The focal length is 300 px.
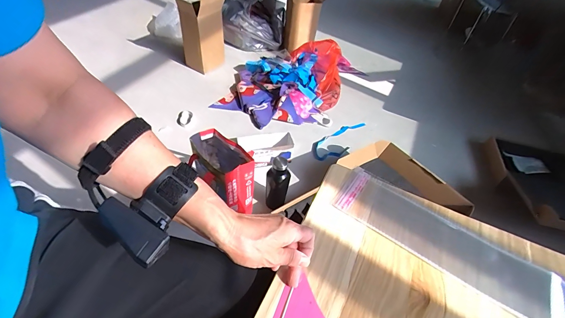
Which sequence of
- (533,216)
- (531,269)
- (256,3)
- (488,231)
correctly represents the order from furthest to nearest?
1. (256,3)
2. (533,216)
3. (488,231)
4. (531,269)

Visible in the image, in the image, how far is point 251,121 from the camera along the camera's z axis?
138.0 cm

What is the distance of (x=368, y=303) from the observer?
37.4cm

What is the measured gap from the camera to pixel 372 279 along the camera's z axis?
396 millimetres

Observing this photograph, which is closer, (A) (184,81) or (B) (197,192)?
(B) (197,192)

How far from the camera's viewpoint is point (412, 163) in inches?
43.98

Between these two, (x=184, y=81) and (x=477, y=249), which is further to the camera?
(x=184, y=81)

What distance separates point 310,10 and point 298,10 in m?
0.069

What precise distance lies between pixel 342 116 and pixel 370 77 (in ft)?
1.455

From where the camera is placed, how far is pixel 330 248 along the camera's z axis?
0.425 meters

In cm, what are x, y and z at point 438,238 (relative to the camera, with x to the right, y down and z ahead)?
(22.9, 11.7, 44.6)

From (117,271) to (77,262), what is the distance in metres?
0.045

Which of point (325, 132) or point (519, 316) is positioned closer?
point (519, 316)

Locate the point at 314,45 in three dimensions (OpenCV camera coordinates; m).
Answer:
(0.154, -0.554, 1.487)

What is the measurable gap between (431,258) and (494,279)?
0.276 ft

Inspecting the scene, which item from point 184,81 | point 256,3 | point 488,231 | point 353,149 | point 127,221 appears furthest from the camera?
point 256,3

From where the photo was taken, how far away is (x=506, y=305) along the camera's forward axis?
1.278 feet

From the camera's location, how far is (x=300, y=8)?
1669 mm

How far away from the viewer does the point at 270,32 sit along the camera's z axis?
1.771m

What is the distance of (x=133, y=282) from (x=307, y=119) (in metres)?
1.149

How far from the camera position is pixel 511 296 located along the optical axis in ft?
1.300

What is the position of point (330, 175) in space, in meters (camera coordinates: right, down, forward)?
(0.082, 0.028, 0.518)

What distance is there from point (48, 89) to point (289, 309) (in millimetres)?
331
